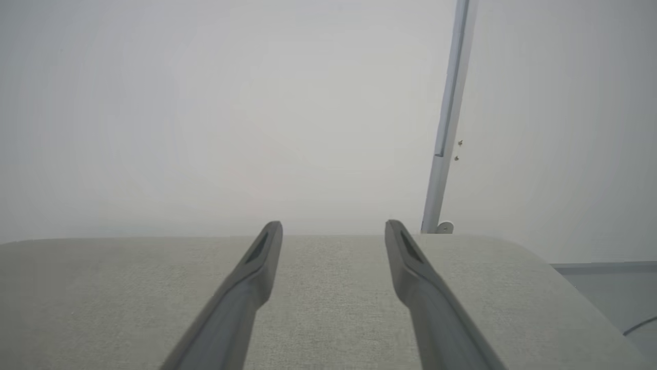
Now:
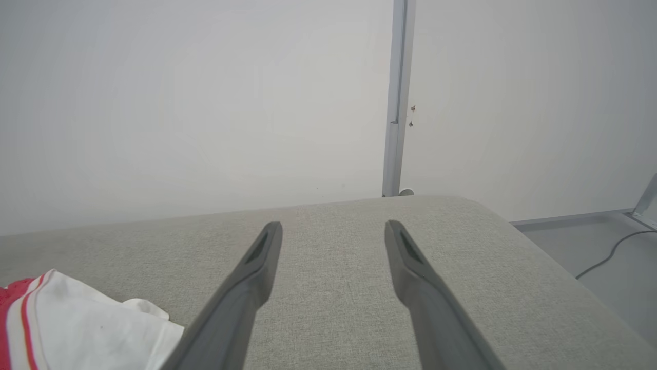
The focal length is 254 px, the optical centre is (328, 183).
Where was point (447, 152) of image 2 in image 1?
[492, 189]
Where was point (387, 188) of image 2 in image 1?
[425, 220]
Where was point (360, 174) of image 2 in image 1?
[400, 205]
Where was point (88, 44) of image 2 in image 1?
[158, 70]
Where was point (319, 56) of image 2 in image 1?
[369, 90]
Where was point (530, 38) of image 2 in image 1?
[590, 78]
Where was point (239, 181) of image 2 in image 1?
[281, 202]
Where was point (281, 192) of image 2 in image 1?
[319, 217]
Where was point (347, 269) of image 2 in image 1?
[393, 316]
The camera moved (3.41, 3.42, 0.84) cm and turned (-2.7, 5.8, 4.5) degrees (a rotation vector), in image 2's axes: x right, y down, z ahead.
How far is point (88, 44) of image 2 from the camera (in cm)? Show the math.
Same point in image 1: (158, 70)
Lens distortion: too large to triangulate
Depth by eye ~ 42.6 cm
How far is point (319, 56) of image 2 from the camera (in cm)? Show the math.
Same point in image 1: (369, 90)
Lens distortion: small
Corrected for the turn = (369, 90) rotated by (2.7, -5.8, -4.5) degrees = (336, 75)
Disparity in y = 75 - 56 = 19 px
Pixels from centre = 75 - 183 = -108 px
Depth = (focal length * move down - pixels from centre * move ahead) / disparity = (254 * 3.42 - (-108) * 0.84) / 19 = (868.68 - (-90.72)) / 19 = 959.4 / 19 = 50.5 cm
